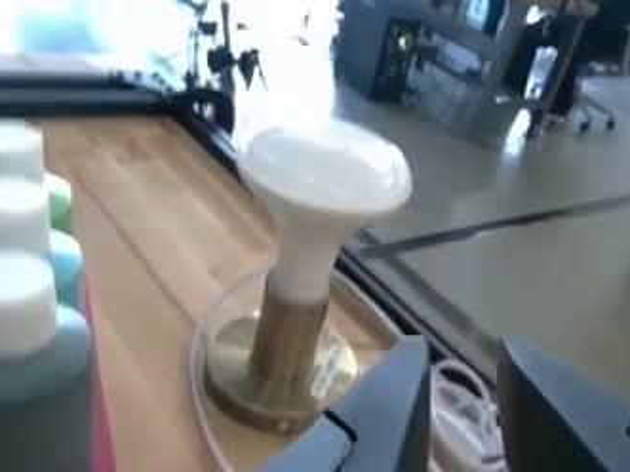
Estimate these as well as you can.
the spot at x=583, y=37–the spot at x=381, y=86 distance (meters)	1.22
the spot at x=381, y=86 z distance from camera (meters)	3.65
Distance (the spot at x=600, y=313, the spot at x=235, y=202) (meters)	1.98
estimated depth of the spot at x=235, y=202 (meters)	0.61
the spot at x=583, y=37 distance to camera (meters)	3.48
